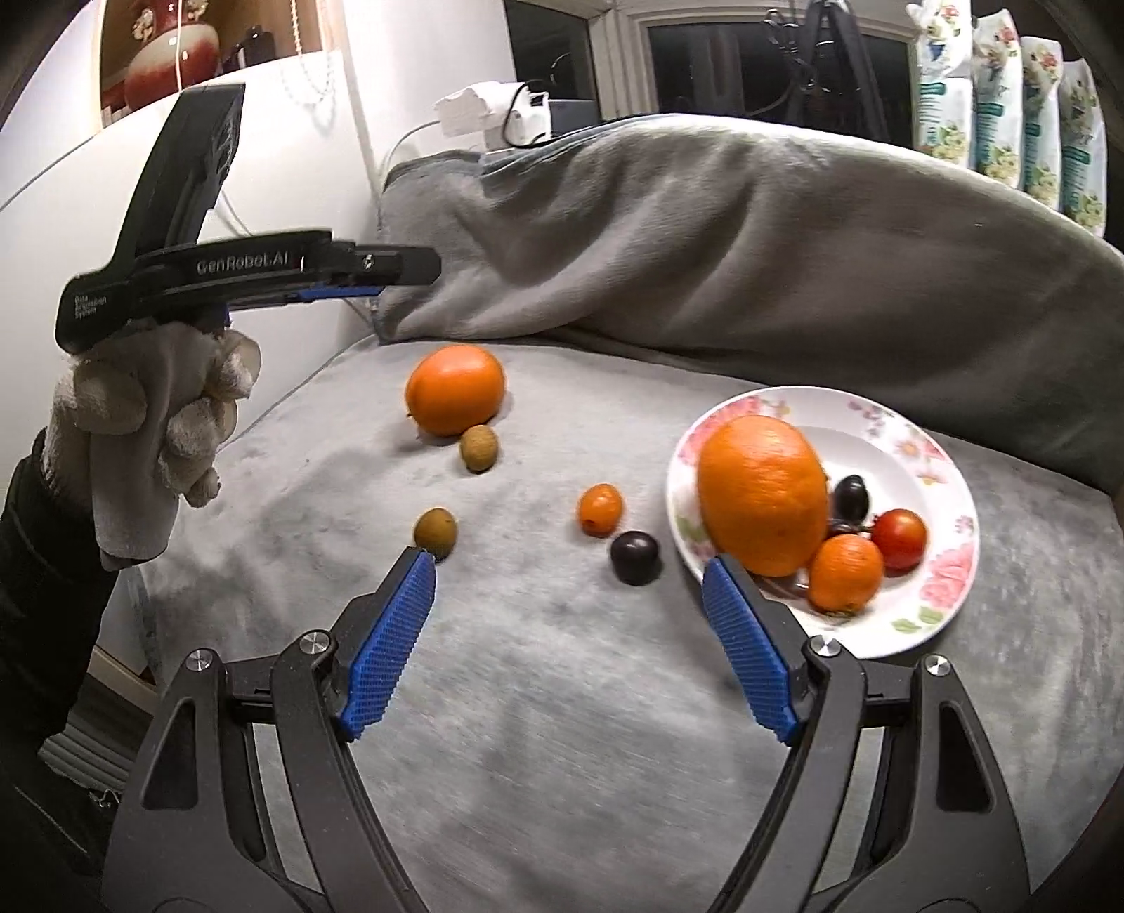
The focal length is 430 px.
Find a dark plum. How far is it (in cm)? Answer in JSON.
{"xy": [634, 556], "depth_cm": 19.7}
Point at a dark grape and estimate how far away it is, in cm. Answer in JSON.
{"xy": [851, 495], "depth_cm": 19.0}
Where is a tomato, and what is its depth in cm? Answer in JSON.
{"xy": [898, 537], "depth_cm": 15.9}
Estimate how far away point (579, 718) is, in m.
0.151
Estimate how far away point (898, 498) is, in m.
0.194
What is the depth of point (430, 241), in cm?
40.7
